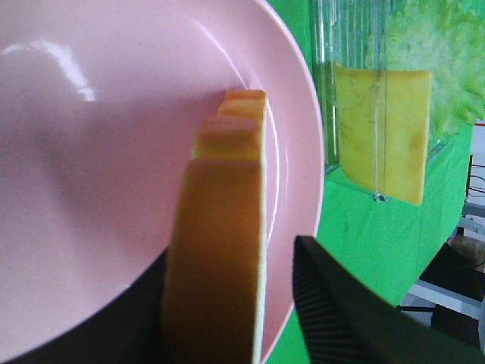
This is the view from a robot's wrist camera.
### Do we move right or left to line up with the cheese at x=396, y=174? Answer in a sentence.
Relative to the gripper, the cheese at x=396, y=174 is on the right.

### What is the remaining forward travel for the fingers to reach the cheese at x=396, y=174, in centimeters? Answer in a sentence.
The gripper's remaining advance to be level with the cheese at x=396, y=174 is 10.9cm.

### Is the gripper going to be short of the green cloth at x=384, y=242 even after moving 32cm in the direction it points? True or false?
False.

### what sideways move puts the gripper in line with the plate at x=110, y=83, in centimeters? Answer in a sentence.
Laterally, the plate at x=110, y=83 lies away from the gripper tips by 4.8cm left.

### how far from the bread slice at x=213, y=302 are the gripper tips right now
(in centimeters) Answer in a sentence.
The distance separating the bread slice at x=213, y=302 from the fingertips is 5.2cm.

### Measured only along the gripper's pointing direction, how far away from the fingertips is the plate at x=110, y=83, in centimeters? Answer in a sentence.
In the pointing direction, the distance still to close between the jaws and the plate at x=110, y=83 is 4.2cm.

